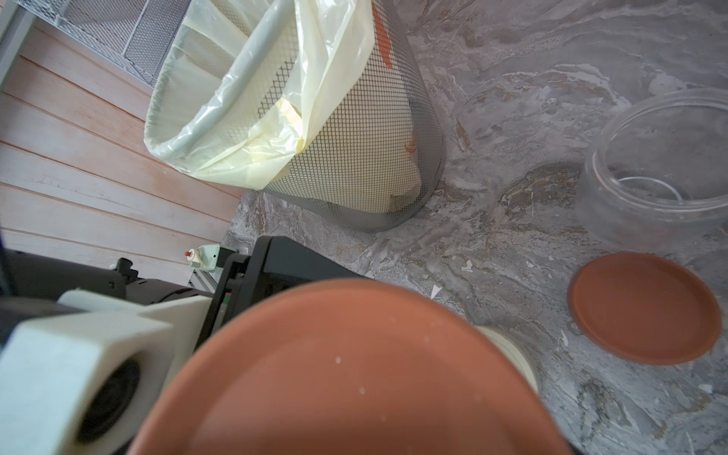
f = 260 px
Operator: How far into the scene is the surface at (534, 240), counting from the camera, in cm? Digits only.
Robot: 27.5
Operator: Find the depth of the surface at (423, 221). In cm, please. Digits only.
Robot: 35.7
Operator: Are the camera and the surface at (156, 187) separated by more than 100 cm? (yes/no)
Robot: No.
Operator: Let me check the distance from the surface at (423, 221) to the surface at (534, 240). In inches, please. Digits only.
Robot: 5.0
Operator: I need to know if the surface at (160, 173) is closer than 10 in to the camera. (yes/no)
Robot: No.
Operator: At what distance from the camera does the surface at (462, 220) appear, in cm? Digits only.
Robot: 32.6
